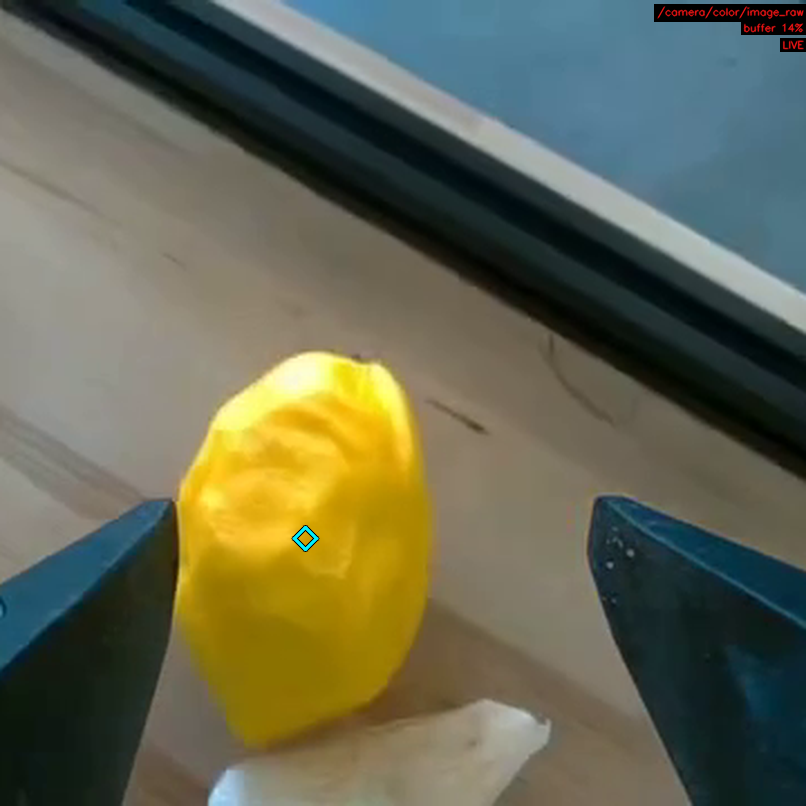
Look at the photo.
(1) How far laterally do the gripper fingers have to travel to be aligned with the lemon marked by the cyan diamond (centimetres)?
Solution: 1.5 cm left.
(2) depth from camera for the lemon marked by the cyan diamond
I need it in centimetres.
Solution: 11.5 cm.
